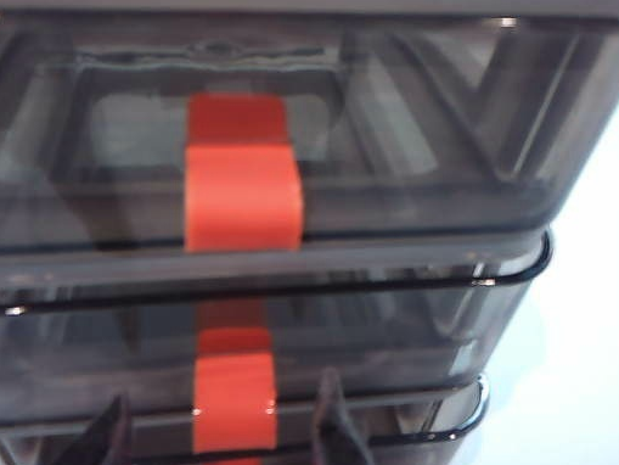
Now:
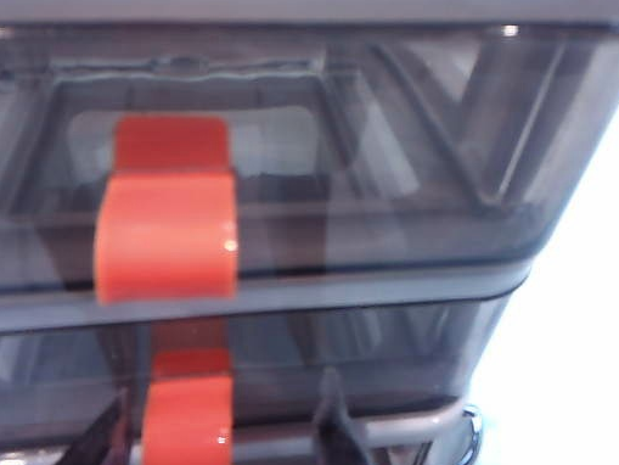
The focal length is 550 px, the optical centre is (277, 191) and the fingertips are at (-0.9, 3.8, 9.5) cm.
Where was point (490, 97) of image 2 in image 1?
[507, 83]
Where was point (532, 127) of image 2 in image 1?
[546, 109]
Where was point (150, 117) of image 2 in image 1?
[212, 92]
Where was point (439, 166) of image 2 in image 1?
[458, 146]
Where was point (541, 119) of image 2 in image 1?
[555, 103]
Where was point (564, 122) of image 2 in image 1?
[576, 105]
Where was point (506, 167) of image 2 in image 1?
[521, 147]
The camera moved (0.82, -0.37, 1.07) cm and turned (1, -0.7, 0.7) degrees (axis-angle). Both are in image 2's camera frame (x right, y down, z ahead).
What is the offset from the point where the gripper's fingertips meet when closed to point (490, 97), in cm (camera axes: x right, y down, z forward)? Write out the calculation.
In image 1: (507, 83)
Lens distortion: small
Without the rotation = (507, 83) rotated by (-1, 0.7, -0.7) degrees = (513, 90)
Parallax in x = 513 − 490 = 23 px
Pixels from centre = 513 − 277 = 236 px
Depth = (focal length × move right − pixels from centre × move ahead) ÷ parallax = (550 × 0.82 − 236 × 1.07) ÷ 23 = (451 − 252.52) ÷ 23 = 198.48 ÷ 23 = 8.6 cm
Right of the camera = (x − centre x) × depth ÷ focal length = (490 − 277) × 8.6 ÷ 550 = 3.3 cm
Down from the camera = (y − centre y) × depth ÷ focal length = (97 − 191) × 8.6 ÷ 550 = -1.5 cm
Offset = (right, down, depth) − fingertips = (3.3, -1.5, 8.6) − (-0.9, 3.8, 9.5) = (4.2, -5.3, -0.9) cm
Between the fingers? no
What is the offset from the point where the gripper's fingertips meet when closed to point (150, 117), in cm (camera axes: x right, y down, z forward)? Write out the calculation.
In image 1: (212, 92)
Lens distortion: small
Without the rotation = (212, 92) rotated by (-1, 0.7, -0.7) degrees = (218, 103)
Parallax in x = 218 − 150 = 68 px
Pixels from centre = 218 − 277 = -59 px
Depth = (focal length × move right − pixels from centre × move ahead) ÷ parallax = (550 × 0.82 − (-59) × 1.07) ÷ 68 = (451 − (-63.13)) ÷ 68 = 514.13 ÷ 68 = 7.6 cm
Right of the camera = (x − centre x) × depth ÷ focal length = (150 − 277) × 7.6 ÷ 550 = -1.8 cm
Down from the camera = (y − centre y) × depth ÷ focal length = (117 − 191) × 7.6 ÷ 550 = -1.0 cm
Offset = (right, down, depth) − fingertips = (-1.8, -1.0, 7.6) − (-0.9, 3.8, 9.5) = (-0.9, -4.8, -1.9) cm
Between the fingers? no
